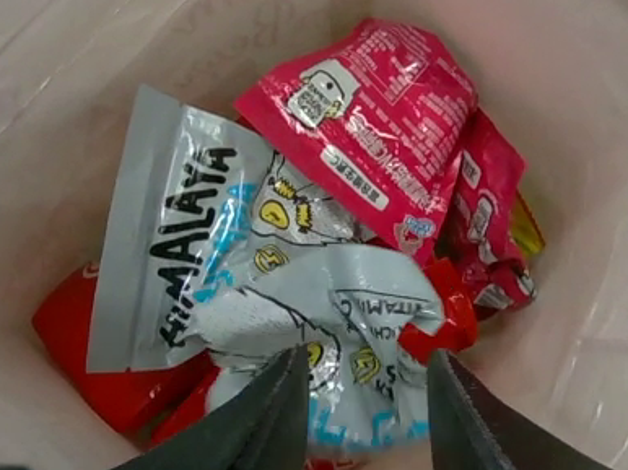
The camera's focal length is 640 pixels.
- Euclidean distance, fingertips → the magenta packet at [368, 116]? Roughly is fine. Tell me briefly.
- Close to 123 millimetres.
